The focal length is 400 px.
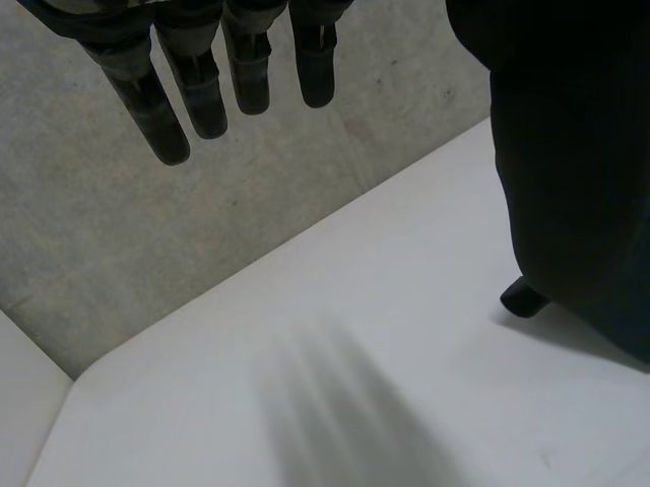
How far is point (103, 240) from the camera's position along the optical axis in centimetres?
58.6

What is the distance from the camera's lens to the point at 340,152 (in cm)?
66.8

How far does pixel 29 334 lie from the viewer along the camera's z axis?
585mm

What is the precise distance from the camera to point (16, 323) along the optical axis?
22.64 inches

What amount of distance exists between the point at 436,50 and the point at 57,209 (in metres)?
0.644

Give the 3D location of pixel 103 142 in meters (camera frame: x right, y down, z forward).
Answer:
(-0.312, -0.147, 0.555)

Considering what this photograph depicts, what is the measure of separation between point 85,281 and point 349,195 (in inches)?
17.20

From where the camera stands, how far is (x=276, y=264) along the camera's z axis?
623mm

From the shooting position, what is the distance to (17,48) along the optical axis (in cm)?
49.9

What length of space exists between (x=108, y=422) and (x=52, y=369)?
7.34 inches

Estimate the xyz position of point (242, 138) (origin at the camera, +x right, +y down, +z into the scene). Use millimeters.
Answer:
(-129, -167, 612)

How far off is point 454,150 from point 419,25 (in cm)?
21.3

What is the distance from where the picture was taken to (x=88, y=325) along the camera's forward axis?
61.0 centimetres

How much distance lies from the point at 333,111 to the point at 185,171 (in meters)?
0.253

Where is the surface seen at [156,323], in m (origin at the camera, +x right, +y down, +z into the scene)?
(-0.271, 0.123, 0.637)

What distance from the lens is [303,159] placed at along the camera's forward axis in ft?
2.135

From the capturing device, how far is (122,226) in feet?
1.936
